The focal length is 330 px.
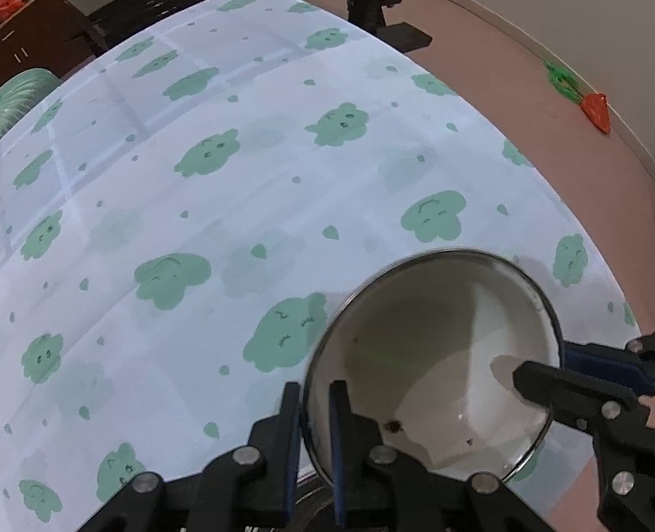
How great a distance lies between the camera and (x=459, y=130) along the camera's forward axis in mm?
313

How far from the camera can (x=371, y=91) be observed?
0.324 m

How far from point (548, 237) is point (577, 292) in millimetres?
63

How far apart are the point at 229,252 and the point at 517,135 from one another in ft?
5.661

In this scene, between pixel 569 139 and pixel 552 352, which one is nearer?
pixel 552 352

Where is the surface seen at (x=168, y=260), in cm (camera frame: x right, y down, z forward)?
(-13.1, -0.7, 25.1)

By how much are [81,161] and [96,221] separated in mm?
101

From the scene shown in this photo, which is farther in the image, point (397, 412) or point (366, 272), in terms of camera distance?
point (366, 272)

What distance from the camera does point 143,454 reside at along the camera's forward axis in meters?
0.197

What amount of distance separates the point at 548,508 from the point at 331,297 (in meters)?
0.285

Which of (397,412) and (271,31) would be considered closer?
(397,412)

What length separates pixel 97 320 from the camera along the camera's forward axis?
9.03 inches

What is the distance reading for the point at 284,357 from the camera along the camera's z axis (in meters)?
0.231

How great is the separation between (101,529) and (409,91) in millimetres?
410

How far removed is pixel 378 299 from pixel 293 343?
0.385 ft

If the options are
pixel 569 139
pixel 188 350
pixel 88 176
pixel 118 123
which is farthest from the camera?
pixel 569 139

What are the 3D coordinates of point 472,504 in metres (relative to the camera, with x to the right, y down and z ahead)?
(0.034, 0.053, 0.055)

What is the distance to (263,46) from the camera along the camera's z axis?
353mm

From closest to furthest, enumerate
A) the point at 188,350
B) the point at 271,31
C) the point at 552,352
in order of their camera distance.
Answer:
the point at 552,352 → the point at 188,350 → the point at 271,31

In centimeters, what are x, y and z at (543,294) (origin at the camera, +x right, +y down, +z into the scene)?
(8.3, 0.8, 10.7)

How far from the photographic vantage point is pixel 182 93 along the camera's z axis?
0.320 m

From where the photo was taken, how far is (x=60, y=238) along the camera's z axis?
0.832 feet

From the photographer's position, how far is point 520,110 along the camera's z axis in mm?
1514
